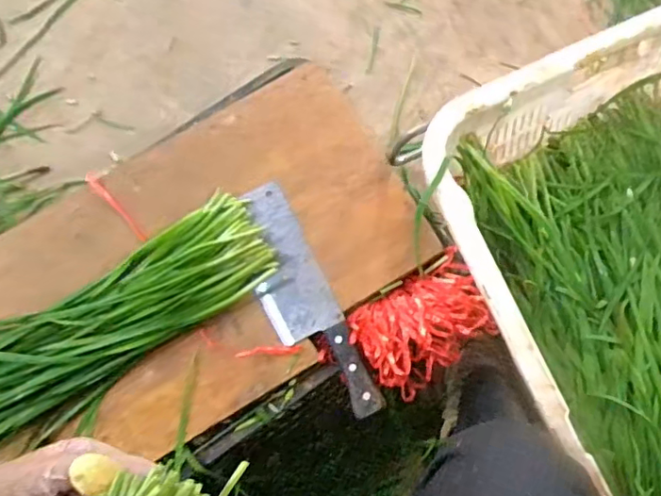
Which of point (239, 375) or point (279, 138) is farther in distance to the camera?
point (279, 138)

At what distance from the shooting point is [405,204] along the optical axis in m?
0.599

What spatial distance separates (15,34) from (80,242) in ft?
1.991

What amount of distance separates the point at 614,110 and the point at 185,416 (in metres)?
0.586

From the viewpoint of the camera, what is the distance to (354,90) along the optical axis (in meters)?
0.963

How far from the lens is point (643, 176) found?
61.2cm

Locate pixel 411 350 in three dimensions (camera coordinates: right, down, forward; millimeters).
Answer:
(86, 105, 561)

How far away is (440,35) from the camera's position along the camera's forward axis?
97.9 centimetres

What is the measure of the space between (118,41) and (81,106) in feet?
0.439

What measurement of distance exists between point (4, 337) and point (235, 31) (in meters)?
0.682

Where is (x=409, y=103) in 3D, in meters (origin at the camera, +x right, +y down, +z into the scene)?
(0.140, -0.237, 0.937)

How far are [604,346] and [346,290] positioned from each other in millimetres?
291

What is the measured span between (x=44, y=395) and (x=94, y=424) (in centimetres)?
5.3

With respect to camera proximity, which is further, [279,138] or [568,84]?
[279,138]

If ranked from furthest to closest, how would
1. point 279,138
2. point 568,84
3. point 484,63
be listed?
1. point 484,63
2. point 279,138
3. point 568,84

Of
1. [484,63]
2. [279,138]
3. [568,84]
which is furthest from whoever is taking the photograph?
[484,63]

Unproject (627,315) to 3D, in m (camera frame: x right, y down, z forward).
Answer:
(0.335, 0.075, 0.571)

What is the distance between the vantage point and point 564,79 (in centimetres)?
54.7

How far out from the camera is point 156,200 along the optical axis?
679 millimetres

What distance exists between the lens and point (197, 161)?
682 millimetres

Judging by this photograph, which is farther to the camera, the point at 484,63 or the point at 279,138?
the point at 484,63

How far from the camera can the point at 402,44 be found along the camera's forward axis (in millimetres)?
989

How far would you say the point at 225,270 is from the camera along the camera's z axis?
60.0cm
